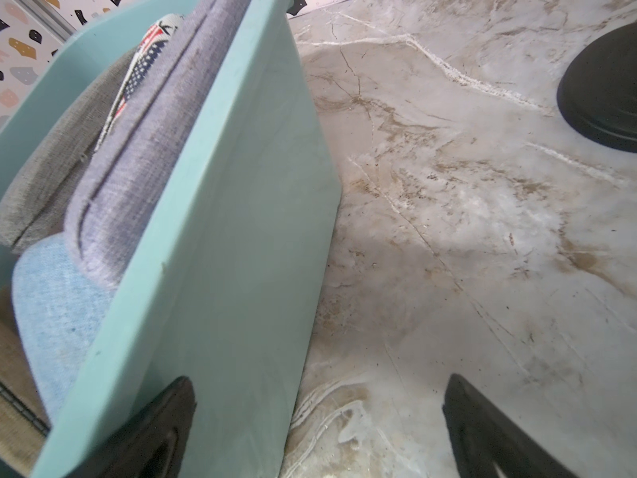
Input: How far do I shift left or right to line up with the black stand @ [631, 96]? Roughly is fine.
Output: Right by 23cm.
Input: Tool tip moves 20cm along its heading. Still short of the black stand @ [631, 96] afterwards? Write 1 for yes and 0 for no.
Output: 0
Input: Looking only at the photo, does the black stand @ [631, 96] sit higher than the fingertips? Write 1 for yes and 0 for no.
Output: 1.
